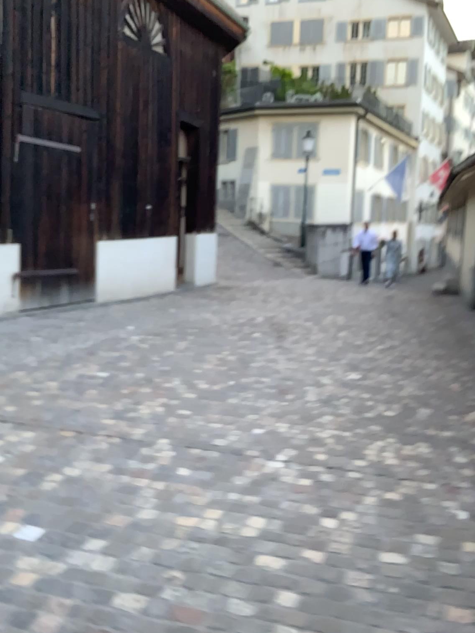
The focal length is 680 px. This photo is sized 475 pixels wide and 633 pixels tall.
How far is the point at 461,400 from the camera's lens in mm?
4801

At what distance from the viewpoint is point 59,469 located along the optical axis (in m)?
3.40

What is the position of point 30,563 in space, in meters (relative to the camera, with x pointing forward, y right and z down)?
(2.53, -0.75, 0.90)

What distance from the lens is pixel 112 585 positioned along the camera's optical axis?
241 cm

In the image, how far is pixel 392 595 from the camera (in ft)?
7.84

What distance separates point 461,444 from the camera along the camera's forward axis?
3.89m

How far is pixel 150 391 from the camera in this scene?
486 cm

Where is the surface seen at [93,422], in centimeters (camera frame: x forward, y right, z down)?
(413, -87, 64)

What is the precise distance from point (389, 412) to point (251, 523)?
185cm

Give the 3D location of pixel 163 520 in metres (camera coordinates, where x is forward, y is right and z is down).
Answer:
(2.91, -0.31, 0.86)

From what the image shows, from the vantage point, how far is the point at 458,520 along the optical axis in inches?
116

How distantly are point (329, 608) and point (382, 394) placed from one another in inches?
108

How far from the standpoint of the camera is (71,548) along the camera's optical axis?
8.70 feet

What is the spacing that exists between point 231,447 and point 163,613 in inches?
61.2

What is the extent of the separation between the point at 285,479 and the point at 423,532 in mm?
746

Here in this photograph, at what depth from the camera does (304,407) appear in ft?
15.0
